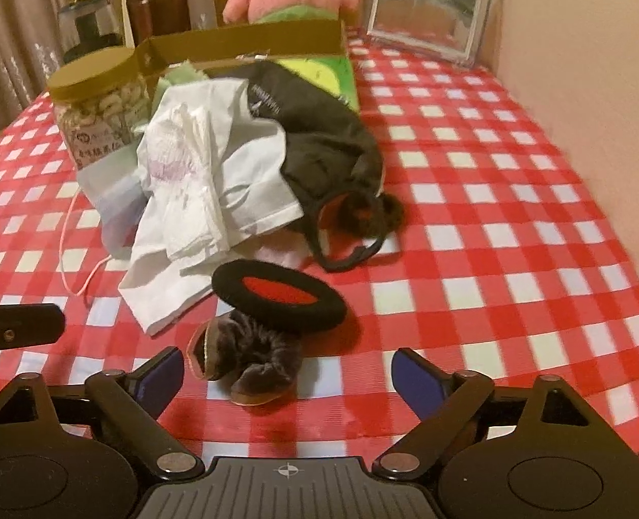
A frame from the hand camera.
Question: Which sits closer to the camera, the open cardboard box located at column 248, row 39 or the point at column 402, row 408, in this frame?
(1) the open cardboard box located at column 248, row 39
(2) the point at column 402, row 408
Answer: (2)

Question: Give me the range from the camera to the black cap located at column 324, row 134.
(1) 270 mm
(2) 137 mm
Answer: (1)

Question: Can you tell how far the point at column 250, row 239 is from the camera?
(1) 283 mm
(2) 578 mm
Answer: (1)

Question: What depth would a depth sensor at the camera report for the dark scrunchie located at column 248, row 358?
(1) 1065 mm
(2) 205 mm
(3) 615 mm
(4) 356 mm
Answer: (2)

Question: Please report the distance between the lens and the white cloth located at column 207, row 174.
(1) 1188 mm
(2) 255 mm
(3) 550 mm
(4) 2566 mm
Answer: (2)

